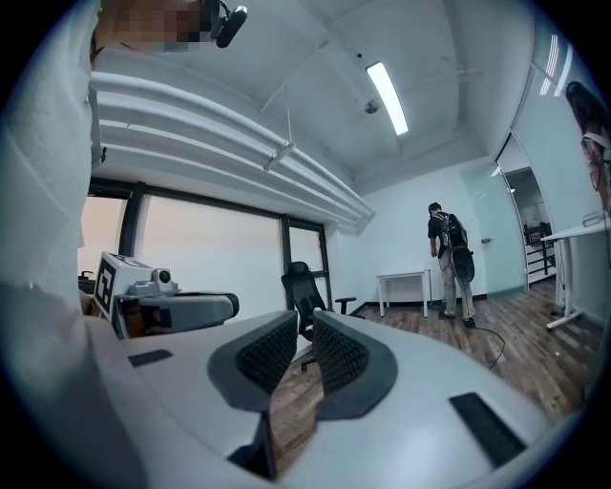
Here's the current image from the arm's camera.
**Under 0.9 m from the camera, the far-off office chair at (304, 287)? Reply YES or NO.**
NO.

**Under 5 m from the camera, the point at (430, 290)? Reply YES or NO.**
YES.

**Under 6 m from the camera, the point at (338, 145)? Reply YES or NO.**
YES.

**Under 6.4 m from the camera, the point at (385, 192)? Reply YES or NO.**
YES.

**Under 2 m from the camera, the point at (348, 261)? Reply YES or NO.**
NO.

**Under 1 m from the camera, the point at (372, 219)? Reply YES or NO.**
NO.

